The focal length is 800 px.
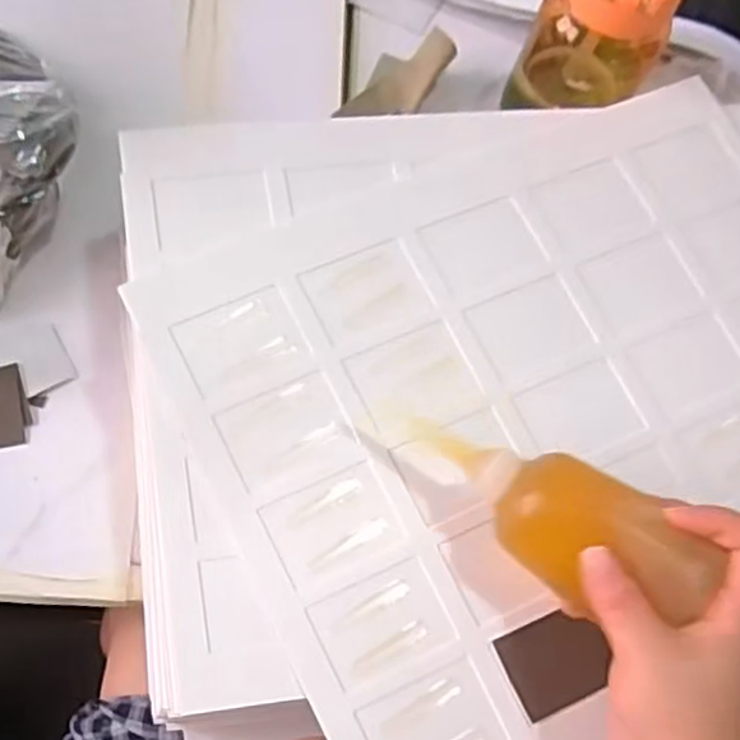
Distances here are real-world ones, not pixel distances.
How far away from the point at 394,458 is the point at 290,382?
0.074 metres

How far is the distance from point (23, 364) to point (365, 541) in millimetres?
292

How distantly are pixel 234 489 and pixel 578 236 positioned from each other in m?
0.273

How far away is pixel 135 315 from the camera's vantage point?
464mm

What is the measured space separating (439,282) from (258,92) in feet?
0.841

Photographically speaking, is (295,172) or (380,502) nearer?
(380,502)

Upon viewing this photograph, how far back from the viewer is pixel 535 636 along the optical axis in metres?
0.429

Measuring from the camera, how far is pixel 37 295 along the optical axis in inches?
23.15

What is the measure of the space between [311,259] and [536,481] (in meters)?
0.194

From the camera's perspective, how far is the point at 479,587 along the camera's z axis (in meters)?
0.439

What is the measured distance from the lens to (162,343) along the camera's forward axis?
0.458 meters

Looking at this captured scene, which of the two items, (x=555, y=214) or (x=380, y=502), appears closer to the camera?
(x=380, y=502)

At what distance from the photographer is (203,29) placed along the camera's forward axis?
2.259 ft

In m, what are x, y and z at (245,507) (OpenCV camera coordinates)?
(-0.069, 0.076, 0.432)

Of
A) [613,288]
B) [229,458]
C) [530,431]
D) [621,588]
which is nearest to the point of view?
[621,588]

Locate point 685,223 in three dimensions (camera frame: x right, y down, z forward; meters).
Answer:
(0.196, -0.087, 0.571)

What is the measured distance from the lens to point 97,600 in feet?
1.645

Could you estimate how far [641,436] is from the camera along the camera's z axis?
0.501m

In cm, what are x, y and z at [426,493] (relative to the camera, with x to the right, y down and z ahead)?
(3.0, 7.1, 45.5)

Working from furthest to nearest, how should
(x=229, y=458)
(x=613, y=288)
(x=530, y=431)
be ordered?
(x=613, y=288) → (x=530, y=431) → (x=229, y=458)

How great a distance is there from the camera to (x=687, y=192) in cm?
58.4

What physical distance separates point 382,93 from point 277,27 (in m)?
0.104

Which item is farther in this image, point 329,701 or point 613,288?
point 613,288
